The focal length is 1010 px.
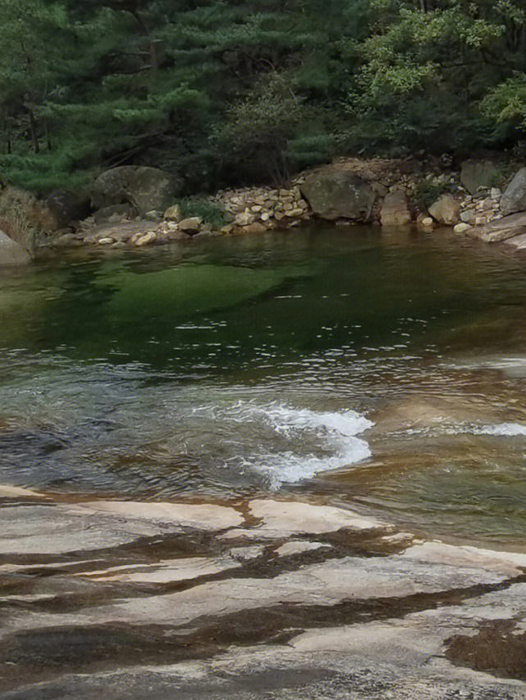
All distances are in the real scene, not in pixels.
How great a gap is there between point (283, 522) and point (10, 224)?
20530 millimetres

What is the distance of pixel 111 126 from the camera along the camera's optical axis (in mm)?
29515

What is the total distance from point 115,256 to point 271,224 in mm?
5698

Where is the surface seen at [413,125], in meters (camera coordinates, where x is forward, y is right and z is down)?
(27.47, 4.15, -6.19)

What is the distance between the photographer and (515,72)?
25.7 metres

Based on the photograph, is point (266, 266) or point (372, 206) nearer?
point (266, 266)

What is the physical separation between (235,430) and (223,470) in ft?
3.55

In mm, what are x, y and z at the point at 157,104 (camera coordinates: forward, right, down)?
(28955, -3030, -7068)

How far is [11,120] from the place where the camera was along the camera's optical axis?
30.1 meters

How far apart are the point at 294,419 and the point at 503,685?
19.6 feet

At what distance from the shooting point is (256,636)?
4.94 m

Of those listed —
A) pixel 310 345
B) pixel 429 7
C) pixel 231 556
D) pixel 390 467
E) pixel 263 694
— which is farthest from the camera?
pixel 429 7

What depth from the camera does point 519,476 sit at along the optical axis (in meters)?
8.12

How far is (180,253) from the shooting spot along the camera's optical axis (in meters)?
24.9

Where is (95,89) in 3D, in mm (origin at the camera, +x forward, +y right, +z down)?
(30245, -5016, -7807)

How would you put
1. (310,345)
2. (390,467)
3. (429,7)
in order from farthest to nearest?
(429,7)
(310,345)
(390,467)

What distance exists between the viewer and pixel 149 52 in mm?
30173

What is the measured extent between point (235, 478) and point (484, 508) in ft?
7.43

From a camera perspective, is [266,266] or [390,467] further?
[266,266]

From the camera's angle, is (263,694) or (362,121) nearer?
(263,694)

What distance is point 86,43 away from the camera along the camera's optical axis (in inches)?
1151

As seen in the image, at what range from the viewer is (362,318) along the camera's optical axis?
15079 mm

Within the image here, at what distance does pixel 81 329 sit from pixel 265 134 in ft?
48.6
